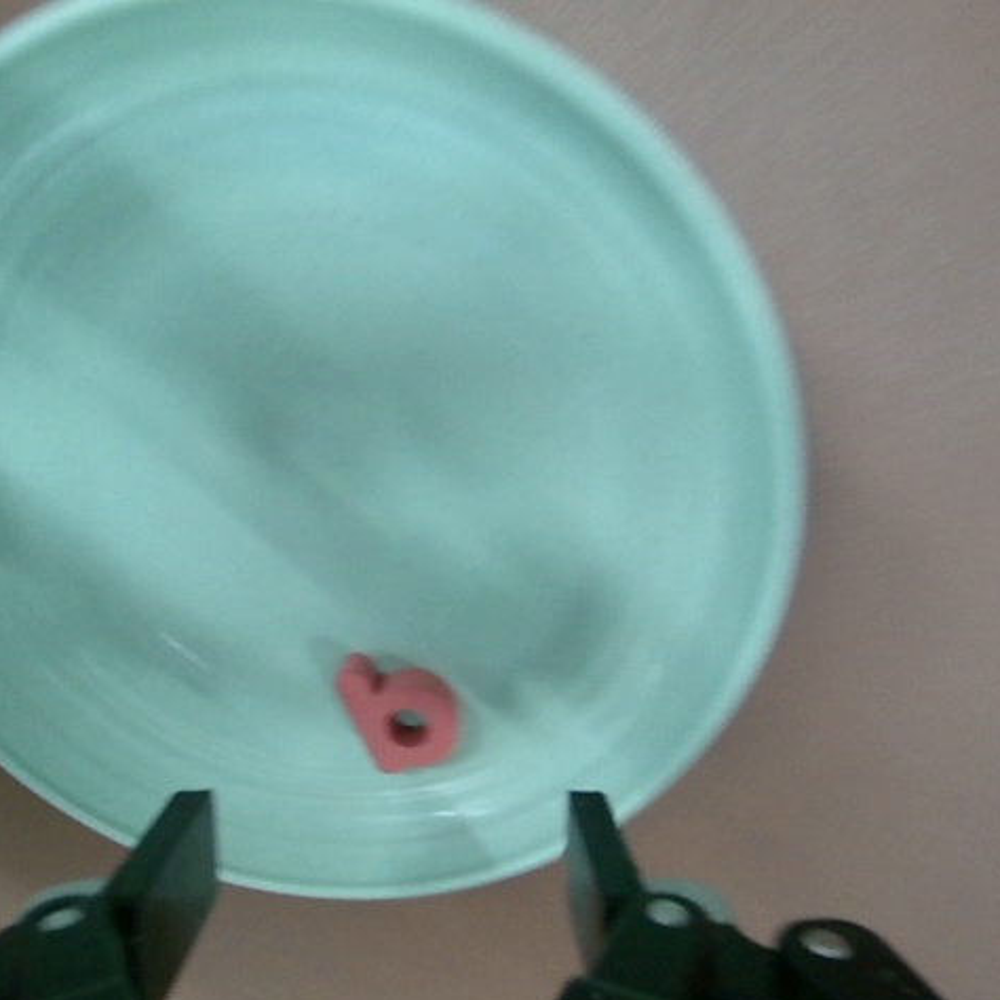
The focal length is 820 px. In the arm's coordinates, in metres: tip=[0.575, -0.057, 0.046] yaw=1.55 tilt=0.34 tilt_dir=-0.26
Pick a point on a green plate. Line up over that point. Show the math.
Green plate: at (311, 315)
Spot straight below the gripper: (411, 702)
Offset right in the picture ≈ -0.018 m
Offset up in the picture ≈ 0.094 m
Picture right, in the arm's axes = (cos(yaw), sin(yaw)) = (cos(1.55), sin(1.55)) = (0.021, 1.000)
Picture up, in the arm's axes = (-sin(yaw), cos(yaw)) = (-1.000, 0.021)
Move = offset right × picture right + offset up × picture up = -0.018 × (0.021, 1.000) + 0.094 × (-1.000, 0.021) = (-0.094, -0.016) m
Target = tip + move = (0.575, -0.057) + (-0.094, -0.016) = (0.481, -0.073) m
Length of the move = √((-0.094)² + (-0.016)²) = 0.095 m
Lined up to begin with (within 0.02 m)? 0.095 ≥ 0.02, so no
